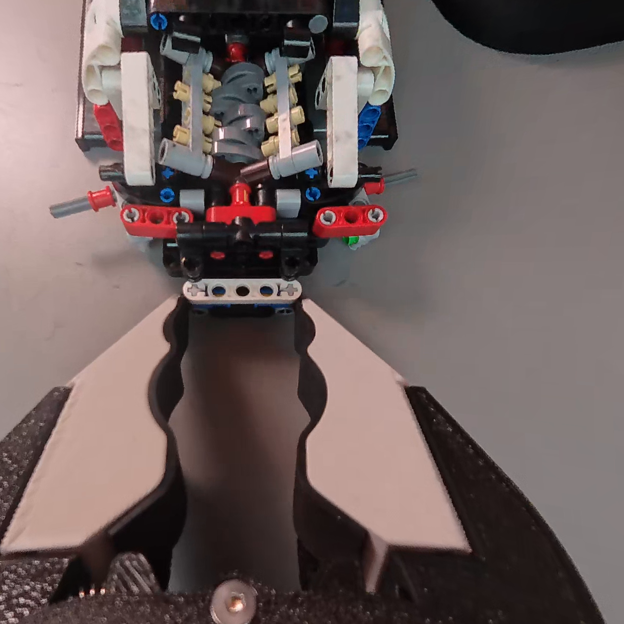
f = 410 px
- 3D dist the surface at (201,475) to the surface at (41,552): 0.08 m.
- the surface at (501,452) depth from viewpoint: 0.16 m.
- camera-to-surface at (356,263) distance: 0.17 m.
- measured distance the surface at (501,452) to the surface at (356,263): 0.09 m.
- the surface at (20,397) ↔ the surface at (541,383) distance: 0.19 m.
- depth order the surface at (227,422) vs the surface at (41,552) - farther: The surface at (227,422).
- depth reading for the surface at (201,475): 0.13 m.
